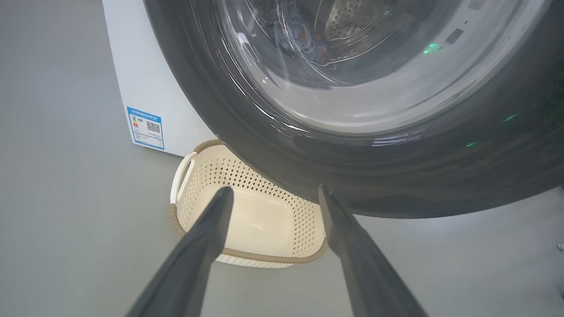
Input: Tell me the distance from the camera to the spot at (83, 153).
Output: 0.397 meters
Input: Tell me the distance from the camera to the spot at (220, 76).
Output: 0.259 meters
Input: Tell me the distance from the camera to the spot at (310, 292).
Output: 0.411 meters
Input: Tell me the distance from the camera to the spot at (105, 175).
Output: 0.392 meters
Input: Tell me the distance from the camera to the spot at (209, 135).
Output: 0.404 meters
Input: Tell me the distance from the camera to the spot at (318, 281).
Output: 0.432 meters
